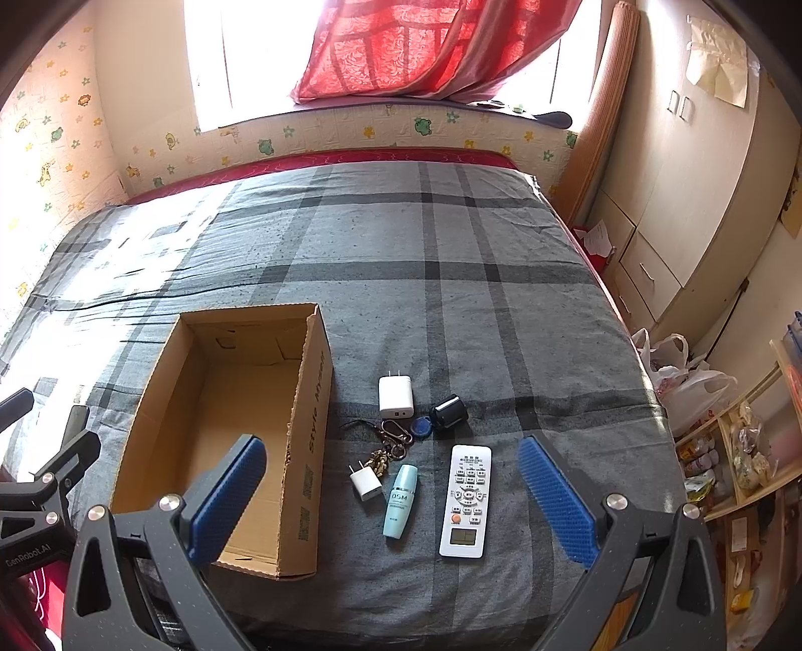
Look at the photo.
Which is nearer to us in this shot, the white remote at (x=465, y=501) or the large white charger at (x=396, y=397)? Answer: The white remote.
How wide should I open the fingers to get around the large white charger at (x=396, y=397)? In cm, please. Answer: About 4.4 cm.
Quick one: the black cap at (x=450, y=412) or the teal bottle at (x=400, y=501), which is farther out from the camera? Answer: The black cap.
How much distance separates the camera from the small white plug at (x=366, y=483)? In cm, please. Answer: About 31.8 cm.
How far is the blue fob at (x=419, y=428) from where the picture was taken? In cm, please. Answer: About 37.6 cm.
